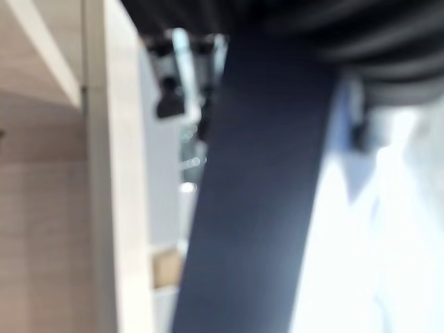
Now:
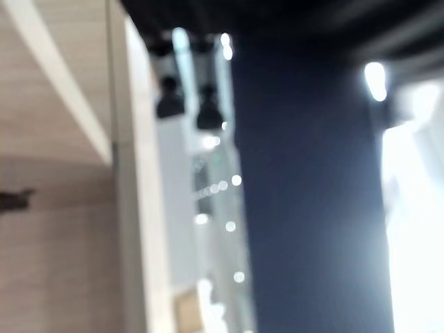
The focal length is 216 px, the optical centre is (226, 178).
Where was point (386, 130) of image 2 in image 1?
moved
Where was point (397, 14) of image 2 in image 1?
on the gripper
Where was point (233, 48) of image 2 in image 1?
moved
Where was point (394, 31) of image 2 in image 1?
on the gripper
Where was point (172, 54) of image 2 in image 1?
on the gripper
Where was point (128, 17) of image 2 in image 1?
on the gripper
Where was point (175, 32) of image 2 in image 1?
on the gripper
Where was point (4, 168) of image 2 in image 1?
out of view
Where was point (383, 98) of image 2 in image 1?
moved
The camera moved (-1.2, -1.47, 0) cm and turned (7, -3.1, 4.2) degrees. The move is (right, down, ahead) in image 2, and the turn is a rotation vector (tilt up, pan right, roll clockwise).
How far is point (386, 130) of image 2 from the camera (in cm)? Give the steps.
Match in image 1: it moved, so can't triangulate
Estimated depth ≈ 9.1 cm
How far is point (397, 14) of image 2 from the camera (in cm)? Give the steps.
Match in image 1: it moves with the camera, so can't triangulate
Estimated depth ≈ 5.0 cm
